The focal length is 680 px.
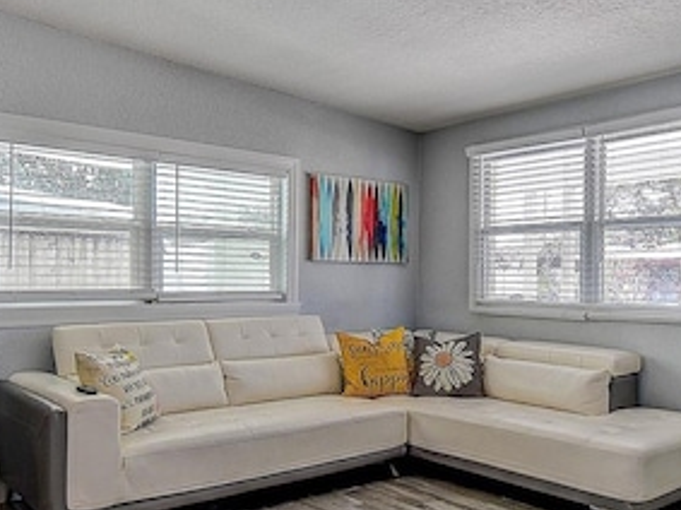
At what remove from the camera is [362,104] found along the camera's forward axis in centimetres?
485

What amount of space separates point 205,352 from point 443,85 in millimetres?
2204

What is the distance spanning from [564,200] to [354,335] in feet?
5.40

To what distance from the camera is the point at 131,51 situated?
397 cm

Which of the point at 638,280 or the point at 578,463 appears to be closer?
the point at 578,463

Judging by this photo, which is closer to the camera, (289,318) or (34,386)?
(34,386)

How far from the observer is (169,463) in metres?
3.03

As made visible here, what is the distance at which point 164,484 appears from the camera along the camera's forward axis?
9.90 ft

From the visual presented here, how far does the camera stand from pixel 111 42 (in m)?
3.86

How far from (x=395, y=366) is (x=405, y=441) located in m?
0.52

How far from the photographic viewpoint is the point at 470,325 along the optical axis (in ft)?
16.5

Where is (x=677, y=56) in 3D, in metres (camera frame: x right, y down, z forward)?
(1.82, -1.06, 3.64)

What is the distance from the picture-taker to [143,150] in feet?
13.1

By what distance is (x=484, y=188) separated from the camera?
5007mm

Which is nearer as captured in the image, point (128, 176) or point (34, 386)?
point (34, 386)

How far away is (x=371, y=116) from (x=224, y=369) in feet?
7.40

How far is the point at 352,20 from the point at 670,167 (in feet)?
6.68

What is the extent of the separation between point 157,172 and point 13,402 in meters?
1.56

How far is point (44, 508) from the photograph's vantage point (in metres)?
2.83

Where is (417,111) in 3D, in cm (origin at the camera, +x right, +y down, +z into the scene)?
(57, -103, 497)

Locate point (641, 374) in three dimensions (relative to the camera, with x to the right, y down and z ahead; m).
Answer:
(1.79, 0.71, 3.95)
